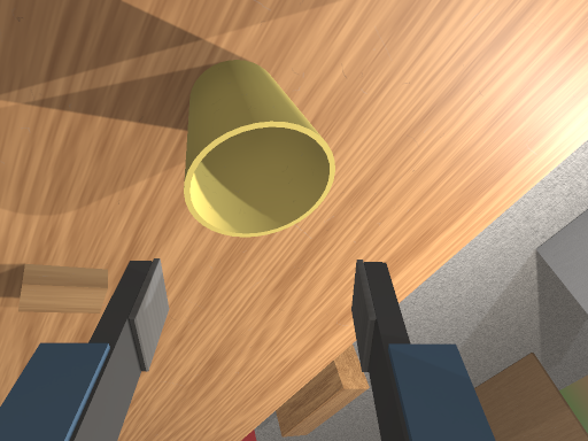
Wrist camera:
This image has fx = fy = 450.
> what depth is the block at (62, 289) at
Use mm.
About 334 mm
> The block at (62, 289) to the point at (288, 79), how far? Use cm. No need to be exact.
About 23 cm
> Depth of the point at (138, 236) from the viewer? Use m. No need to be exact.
About 0.34 m
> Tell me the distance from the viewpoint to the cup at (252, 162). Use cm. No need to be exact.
About 28 cm
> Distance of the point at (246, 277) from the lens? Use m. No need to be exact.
About 0.42 m
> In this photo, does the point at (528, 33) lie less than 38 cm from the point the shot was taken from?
Yes
